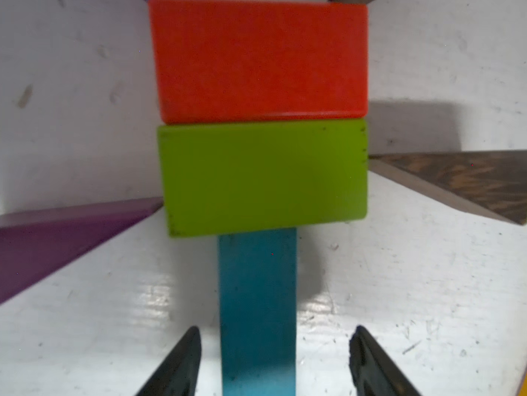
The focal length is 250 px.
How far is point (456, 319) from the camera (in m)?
0.128
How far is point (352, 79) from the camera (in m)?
0.073
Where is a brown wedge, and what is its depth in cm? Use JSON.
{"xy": [468, 182], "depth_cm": 8.5}
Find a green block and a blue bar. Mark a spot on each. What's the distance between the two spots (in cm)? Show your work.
Green block: at (263, 177), depth ≈ 7.3 cm
Blue bar: at (257, 317), depth ≈ 9.4 cm
Offset in the image plane ≈ 4.8 cm
Depth offset = 9.4 - 7.3 = 2.1 cm
Straight-line distance = sqrt(offset in the image plane^2 + depth offset^2) = sqrt(4.8^2 + 2.1^2) = 5.2 cm
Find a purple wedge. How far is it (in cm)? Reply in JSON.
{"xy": [15, 255], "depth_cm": 6.5}
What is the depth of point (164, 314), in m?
0.103
